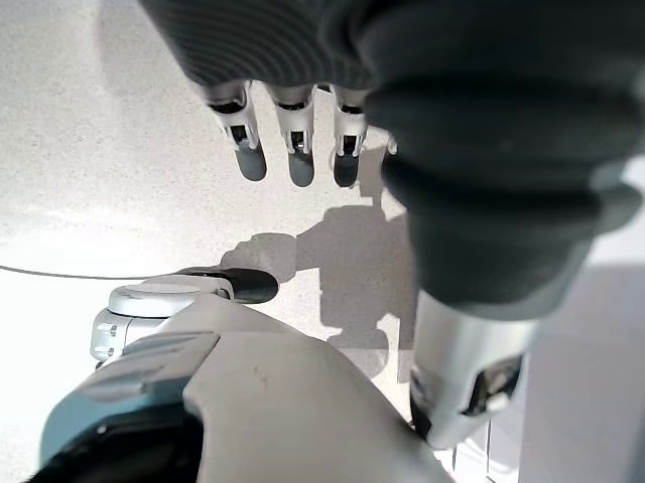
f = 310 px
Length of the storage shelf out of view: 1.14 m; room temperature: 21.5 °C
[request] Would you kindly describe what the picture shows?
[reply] A close-up wrist view shows robotic hand parts in white, silver and black above a pale speckled surface, with a grey shadow cast on it.
[request] Looking at this photo, what's the depth of point (102,299) in inches?
[reply] 24.1 in
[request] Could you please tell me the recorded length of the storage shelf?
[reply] The recorded length of the storage shelf is 1.14 m.
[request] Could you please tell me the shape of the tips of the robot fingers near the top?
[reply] Rounded and elongated
[request] How far away from the viewer does the speckled floor located at (101,180) sit in inches?
[reply] 24.1 in
[request] what is distance of point (517,453) to the camera
Answer in inches.
[reply] 21.7 in
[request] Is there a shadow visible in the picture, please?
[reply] Yes, a grey shadow falls across the pale surface.
[request] Give me the depth of point (268,265). Answer in inches.
[reply] 27.4 in
